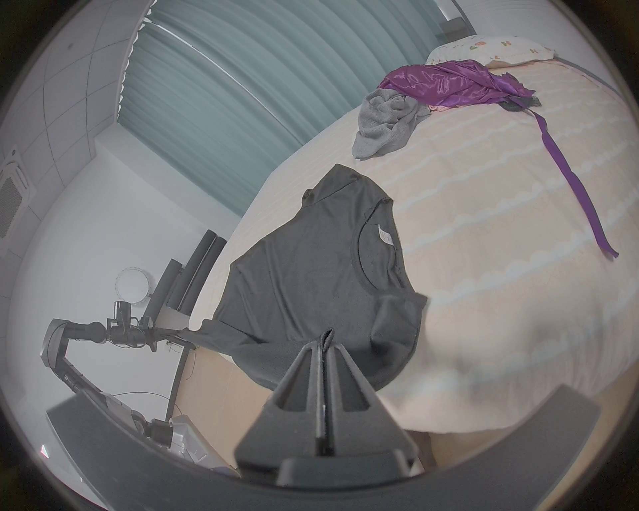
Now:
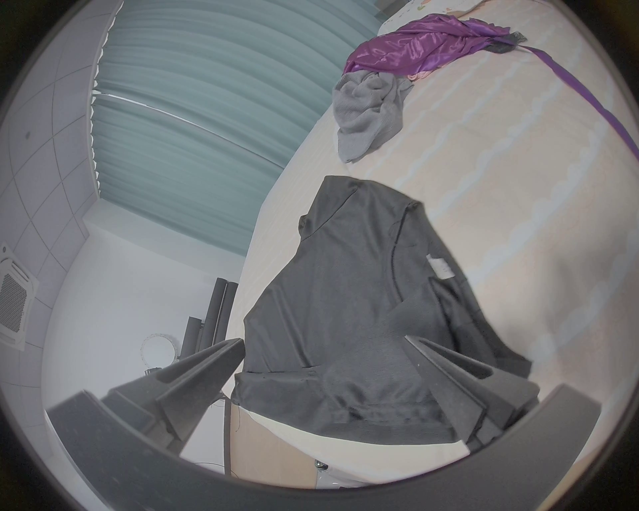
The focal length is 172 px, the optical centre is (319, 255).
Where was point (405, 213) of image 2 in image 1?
[379, 203]
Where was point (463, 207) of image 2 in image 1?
[415, 208]
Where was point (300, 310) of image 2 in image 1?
[285, 257]
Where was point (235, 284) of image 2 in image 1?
[223, 239]
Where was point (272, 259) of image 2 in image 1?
[270, 219]
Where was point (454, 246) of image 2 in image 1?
[400, 229]
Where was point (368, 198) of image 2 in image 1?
[361, 188]
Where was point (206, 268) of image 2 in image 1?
[200, 217]
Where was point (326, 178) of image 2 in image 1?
[337, 165]
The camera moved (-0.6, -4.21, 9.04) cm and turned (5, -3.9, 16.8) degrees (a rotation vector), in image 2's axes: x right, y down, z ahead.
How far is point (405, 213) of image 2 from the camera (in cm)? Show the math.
Same point in image 1: (379, 203)
Lens distortion: too large to triangulate
Estimated depth ≈ 18.3 cm
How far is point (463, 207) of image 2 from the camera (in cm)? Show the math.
Same point in image 1: (415, 208)
Lens distortion: too large to triangulate
Estimated depth ≈ 13.3 cm
